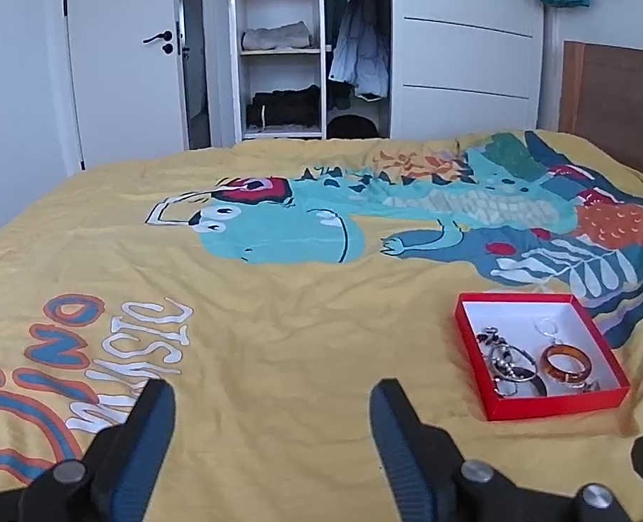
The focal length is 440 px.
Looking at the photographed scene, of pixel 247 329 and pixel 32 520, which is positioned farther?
pixel 247 329

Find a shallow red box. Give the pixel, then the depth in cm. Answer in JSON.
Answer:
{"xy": [482, 360], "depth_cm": 49.0}

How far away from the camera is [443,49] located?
1.667m

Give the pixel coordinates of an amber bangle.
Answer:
[564, 363]

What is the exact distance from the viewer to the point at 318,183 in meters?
1.093

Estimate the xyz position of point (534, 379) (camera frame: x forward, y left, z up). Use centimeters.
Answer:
(49.5, -27.6, -14.7)

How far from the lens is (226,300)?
64.3 centimetres

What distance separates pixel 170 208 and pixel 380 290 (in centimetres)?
56.4

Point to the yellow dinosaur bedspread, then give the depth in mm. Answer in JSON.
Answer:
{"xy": [280, 335], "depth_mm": 578}

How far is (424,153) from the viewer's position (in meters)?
1.387

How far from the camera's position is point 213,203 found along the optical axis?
99.4 centimetres

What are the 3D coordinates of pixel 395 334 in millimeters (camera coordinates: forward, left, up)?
(585, -102, -99)

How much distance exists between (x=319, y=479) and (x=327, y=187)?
0.801 m

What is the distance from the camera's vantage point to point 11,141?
172.6cm

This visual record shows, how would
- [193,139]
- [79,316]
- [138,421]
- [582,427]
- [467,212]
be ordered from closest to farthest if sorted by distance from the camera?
[138,421] < [582,427] < [79,316] < [467,212] < [193,139]

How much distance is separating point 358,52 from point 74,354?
1.648 meters

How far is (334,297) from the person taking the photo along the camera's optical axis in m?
0.661

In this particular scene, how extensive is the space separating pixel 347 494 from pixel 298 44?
1802 millimetres

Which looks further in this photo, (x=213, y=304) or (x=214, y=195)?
(x=214, y=195)

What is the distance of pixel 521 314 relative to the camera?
24.13 inches
